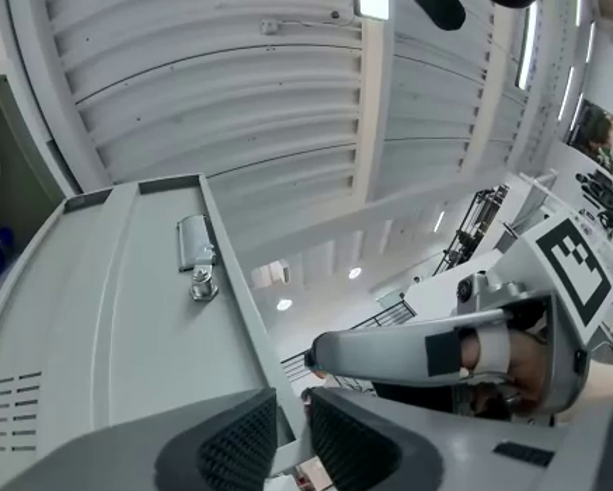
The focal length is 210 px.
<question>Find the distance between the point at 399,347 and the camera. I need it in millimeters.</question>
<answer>82 millimeters</answer>
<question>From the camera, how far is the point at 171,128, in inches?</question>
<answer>41.7 inches</answer>
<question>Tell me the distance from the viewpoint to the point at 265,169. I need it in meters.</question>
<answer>1.496 meters</answer>
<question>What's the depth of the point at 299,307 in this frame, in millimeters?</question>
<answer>6269 millimeters</answer>
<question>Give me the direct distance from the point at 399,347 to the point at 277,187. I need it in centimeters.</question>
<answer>164.1 centimeters</answer>
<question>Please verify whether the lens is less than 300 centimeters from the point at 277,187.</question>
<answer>Yes</answer>
